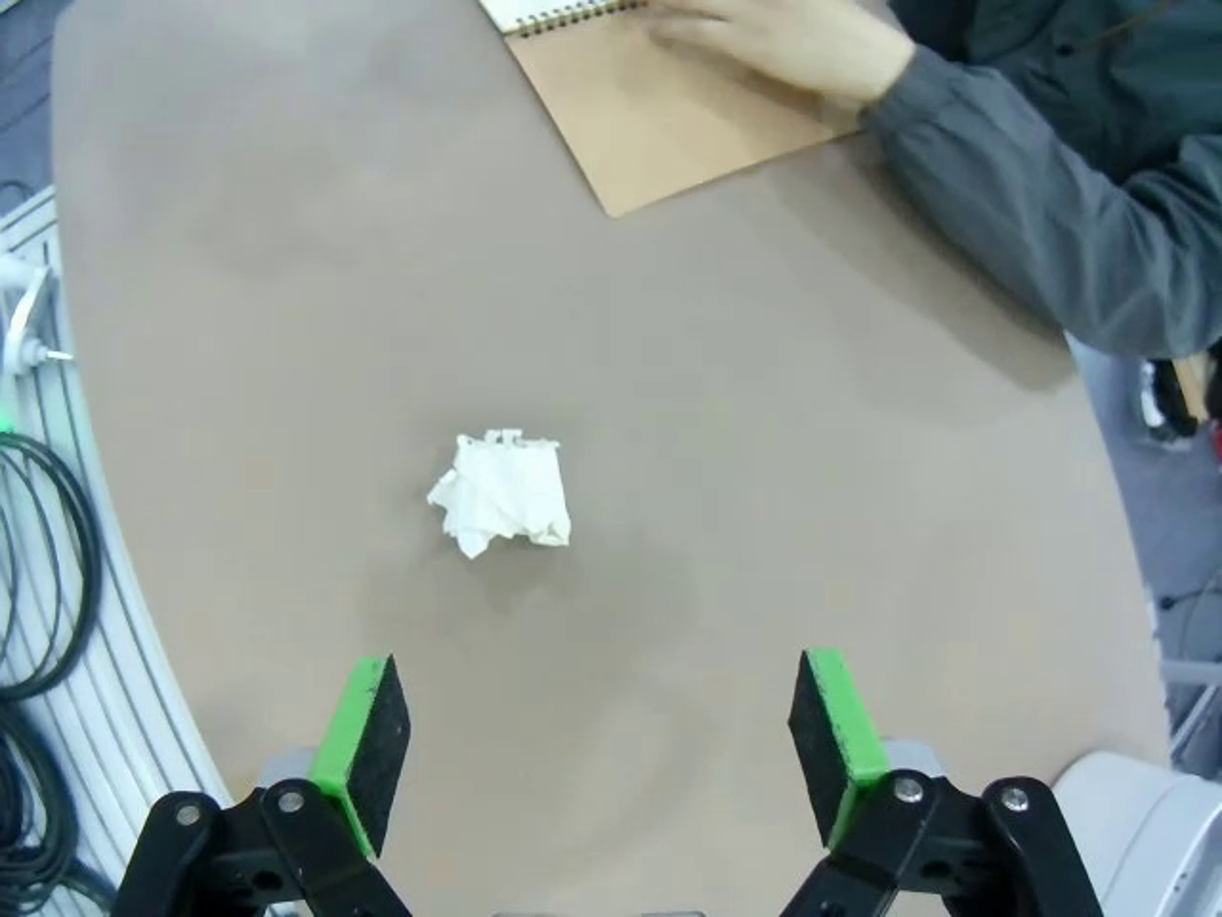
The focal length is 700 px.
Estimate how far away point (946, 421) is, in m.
0.38
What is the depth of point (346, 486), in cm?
33.2
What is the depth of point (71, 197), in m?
0.32
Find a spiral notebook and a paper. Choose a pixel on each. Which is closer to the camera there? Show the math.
Spiral notebook: pixel (655, 123), depth: about 37.1 cm
Paper: pixel (503, 491), depth: about 32.2 cm
Depths: 32.2 < 37.1
Closer: paper
